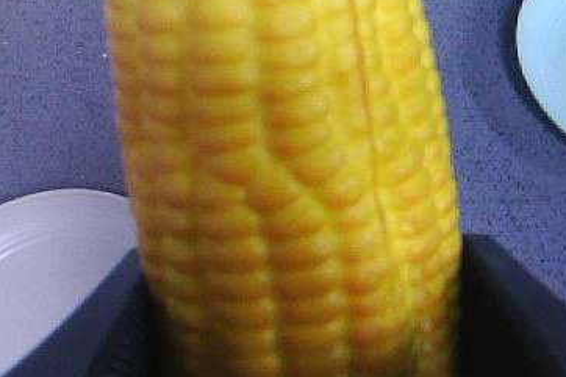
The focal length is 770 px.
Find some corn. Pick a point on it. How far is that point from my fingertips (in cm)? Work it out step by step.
Where the fingertips would meet: pixel (309, 293), depth ≈ 12.0 cm
Corn: pixel (283, 127), depth ≈ 8.7 cm
Ahead = object depth - fingertip depth = 8.7 - 12.0 = -3.3 cm
Right of the fingertips ≈ -0.3 cm
Down from the fingertips ≈ -2.7 cm
Straight-line distance = √(ahead² + right² + down²) = √((-3.3)² + (-0.3)² + (-2.7)²) = 4.3 cm
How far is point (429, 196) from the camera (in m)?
0.10
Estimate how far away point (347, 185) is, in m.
0.09
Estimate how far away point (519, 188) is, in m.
0.47
